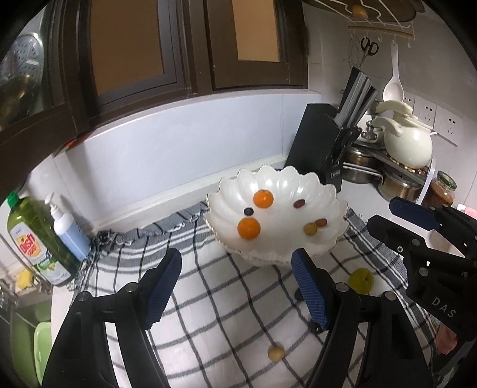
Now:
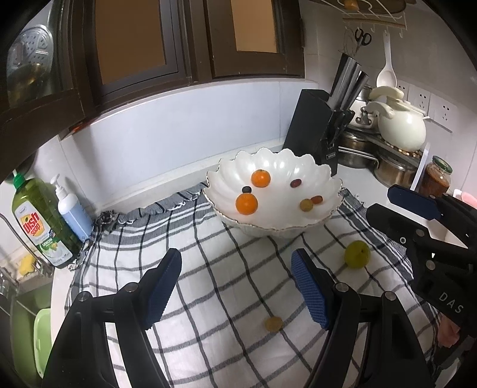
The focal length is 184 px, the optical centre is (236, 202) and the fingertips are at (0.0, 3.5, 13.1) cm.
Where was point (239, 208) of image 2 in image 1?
[241, 232]
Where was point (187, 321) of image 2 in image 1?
[190, 350]
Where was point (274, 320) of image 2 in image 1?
[277, 350]
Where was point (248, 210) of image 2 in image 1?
[251, 235]
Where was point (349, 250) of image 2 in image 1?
[354, 277]
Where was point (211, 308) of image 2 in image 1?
[214, 338]
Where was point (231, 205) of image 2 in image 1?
[232, 229]
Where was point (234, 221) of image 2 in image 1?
[236, 247]
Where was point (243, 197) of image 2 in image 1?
[245, 221]
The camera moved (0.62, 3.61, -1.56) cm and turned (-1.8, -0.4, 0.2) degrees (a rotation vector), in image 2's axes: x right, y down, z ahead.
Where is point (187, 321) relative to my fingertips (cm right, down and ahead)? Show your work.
Same point in image 1: (190, 350)
Lens distortion: too large to triangulate
Depth by eye ≈ 22.0 cm
Right of the camera ≈ -7.2 cm
Down from the camera ≈ 17.3 cm
Offset = (right, down, depth) − fingertips = (-7.2, 17.3, 22.0) − (0.0, 3.5, 13.1) = (-7.2, 13.8, 8.9) cm
If I closed now, would that point be between the fingertips? no
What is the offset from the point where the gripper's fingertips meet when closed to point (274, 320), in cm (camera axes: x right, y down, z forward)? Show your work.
Same point in image 1: (277, 350)
Lens distortion: too large to triangulate
Depth by eye ≈ 20.0 cm
Right of the camera ≈ 5.0 cm
Down from the camera ≈ 15.3 cm
Offset = (right, down, depth) − fingertips = (5.0, 15.3, 20.0) − (0.0, 3.5, 13.1) = (5.0, 11.8, 6.9) cm
If I closed now, would that point be between the fingertips? no
